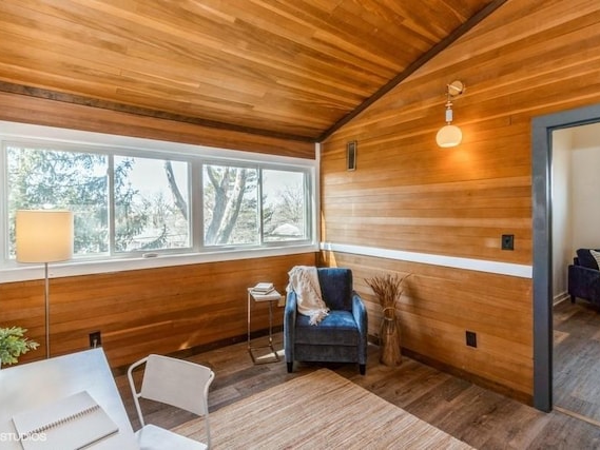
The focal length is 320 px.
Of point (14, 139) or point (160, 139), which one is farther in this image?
point (160, 139)

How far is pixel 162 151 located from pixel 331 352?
8.02 ft

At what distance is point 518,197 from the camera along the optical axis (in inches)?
96.3

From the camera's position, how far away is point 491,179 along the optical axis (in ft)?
8.48

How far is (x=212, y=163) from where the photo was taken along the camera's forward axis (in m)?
3.48

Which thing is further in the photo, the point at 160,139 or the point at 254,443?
the point at 160,139

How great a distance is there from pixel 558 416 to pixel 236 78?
140 inches

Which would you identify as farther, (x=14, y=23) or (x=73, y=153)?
(x=73, y=153)

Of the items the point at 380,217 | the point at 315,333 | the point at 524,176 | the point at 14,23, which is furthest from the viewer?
the point at 380,217

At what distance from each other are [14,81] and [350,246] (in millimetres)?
3354

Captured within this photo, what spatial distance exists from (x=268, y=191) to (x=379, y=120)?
1501mm

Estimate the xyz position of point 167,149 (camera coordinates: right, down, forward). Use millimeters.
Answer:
(-1283, -731, 3094)

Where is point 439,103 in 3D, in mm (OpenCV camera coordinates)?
(1236, -1079, 2911)

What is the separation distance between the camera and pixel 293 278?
3.40 metres

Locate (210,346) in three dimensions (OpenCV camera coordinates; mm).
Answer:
(-941, 1270, 3370)

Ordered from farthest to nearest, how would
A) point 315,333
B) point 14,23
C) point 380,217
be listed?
point 380,217
point 315,333
point 14,23

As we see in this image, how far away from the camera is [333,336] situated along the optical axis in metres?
2.84

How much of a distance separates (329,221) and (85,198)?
8.65 ft

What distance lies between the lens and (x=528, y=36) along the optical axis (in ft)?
7.71

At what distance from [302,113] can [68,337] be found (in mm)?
3048

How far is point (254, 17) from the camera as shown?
227 cm

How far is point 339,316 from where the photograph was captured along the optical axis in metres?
3.06

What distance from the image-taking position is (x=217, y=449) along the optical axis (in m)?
1.96
